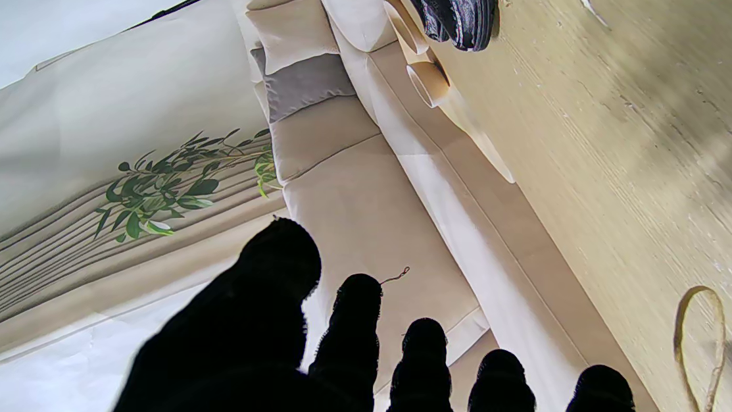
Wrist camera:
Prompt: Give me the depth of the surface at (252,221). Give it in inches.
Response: 23.4 inches

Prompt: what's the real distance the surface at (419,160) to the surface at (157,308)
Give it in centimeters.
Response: 45.6 centimeters

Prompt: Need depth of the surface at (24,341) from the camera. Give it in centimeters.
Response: 54.3 centimeters

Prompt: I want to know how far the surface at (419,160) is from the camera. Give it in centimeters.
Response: 55.9 centimeters

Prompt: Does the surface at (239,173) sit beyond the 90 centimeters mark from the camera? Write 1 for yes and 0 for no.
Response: 0

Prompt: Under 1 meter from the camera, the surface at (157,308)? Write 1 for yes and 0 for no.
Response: 1

